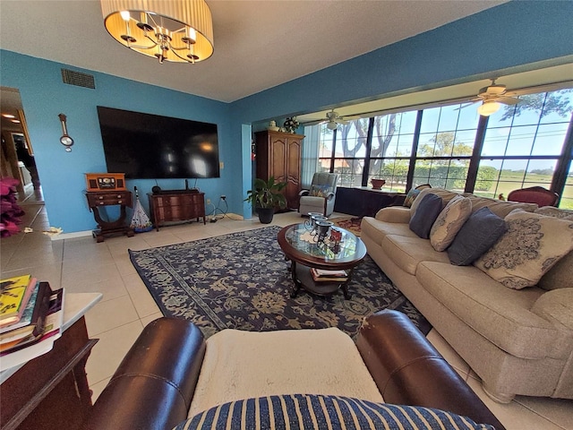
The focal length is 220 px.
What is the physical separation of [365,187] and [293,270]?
3718mm

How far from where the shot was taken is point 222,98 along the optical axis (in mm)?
4227

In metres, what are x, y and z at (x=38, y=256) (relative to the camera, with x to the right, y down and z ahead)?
(-2.98, 0.50, 2.70)

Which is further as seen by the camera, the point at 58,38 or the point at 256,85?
the point at 256,85

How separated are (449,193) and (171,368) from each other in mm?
3002

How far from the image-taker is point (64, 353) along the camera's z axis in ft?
2.17

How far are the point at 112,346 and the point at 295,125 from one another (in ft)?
16.4

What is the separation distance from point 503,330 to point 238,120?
4474 mm

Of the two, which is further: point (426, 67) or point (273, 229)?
point (273, 229)

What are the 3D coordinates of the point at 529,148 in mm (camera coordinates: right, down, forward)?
(3675, -1009, 3383)

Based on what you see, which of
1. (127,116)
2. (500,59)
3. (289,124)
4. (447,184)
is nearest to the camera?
(500,59)

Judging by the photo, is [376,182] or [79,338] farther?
[376,182]

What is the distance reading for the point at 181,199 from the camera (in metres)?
3.85

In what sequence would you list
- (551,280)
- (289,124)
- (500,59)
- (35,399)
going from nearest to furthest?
(35,399) < (551,280) < (500,59) < (289,124)

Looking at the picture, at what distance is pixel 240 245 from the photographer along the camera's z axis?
122 inches

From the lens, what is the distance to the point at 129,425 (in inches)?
19.2

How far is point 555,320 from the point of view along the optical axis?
3.39ft

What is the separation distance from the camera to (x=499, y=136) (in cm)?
358

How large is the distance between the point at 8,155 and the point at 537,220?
1214cm

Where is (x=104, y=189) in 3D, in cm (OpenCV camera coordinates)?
(-264, -37, 325)

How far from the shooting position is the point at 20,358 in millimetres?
461

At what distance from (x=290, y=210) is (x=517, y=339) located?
15.2 ft

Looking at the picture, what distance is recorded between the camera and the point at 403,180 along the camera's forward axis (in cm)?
468
